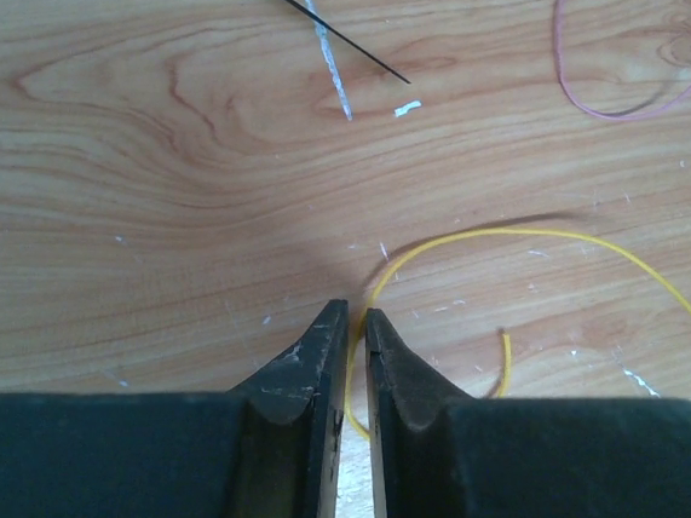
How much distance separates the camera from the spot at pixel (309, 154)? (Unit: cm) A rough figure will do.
15

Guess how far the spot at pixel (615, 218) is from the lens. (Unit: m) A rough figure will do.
0.17

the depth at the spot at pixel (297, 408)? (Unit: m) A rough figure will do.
0.07

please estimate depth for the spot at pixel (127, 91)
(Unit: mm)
135

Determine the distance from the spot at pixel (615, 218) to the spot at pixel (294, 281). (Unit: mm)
118

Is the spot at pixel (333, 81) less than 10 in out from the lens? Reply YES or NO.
YES

